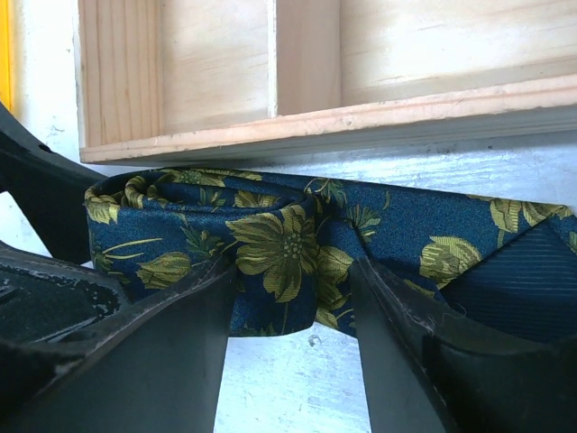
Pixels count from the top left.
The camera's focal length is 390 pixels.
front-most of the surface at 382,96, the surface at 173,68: surface at 382,96
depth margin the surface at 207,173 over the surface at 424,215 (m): 0.038
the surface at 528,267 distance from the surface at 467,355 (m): 0.090
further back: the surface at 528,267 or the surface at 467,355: surface at 528,267
